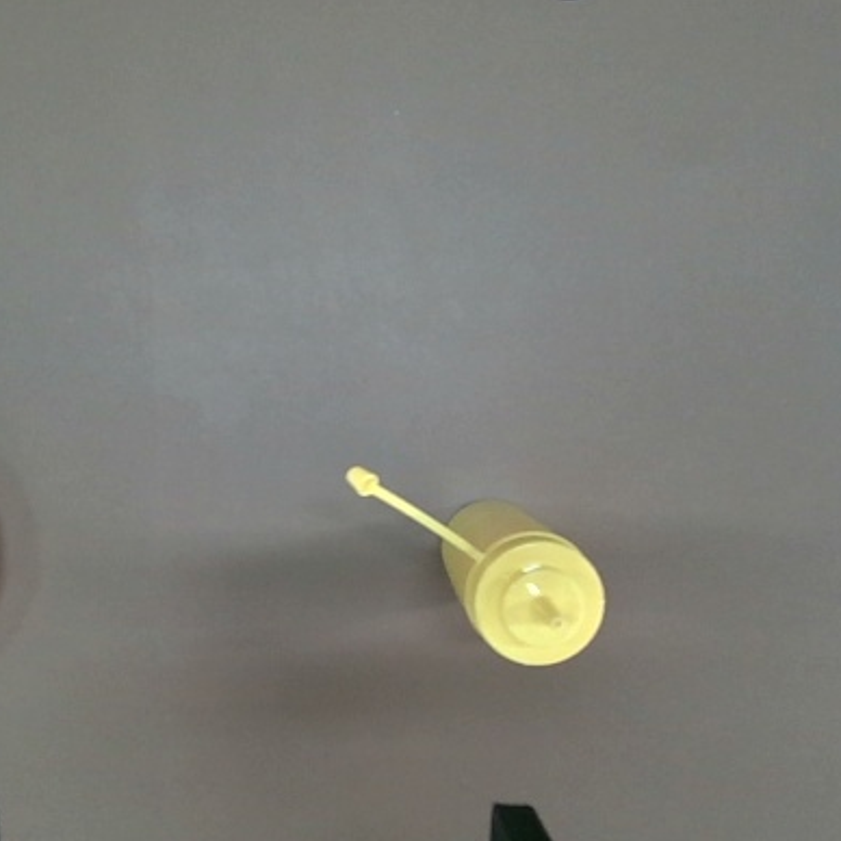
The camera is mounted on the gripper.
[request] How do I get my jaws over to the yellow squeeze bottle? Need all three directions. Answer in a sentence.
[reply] I'd say 11.5 cm right, 0.4 cm up and 22.8 cm forward.
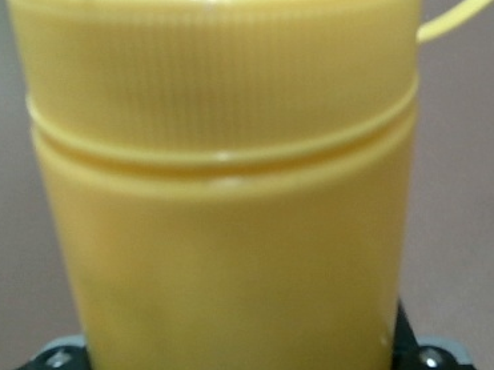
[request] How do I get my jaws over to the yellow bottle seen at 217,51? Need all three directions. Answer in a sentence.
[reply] I'd say 0.0 cm left, 7.9 cm up and 9.6 cm back.
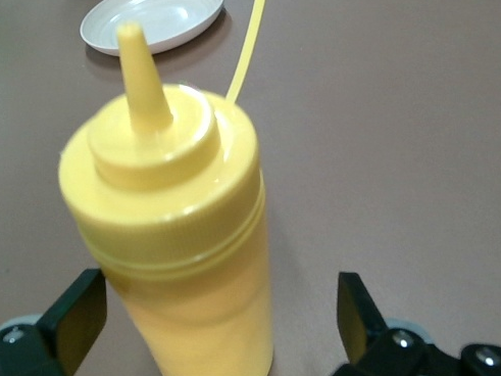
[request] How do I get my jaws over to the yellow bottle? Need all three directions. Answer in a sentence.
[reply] I'd say 1.4 cm left, 5.5 cm up and 4.9 cm back.
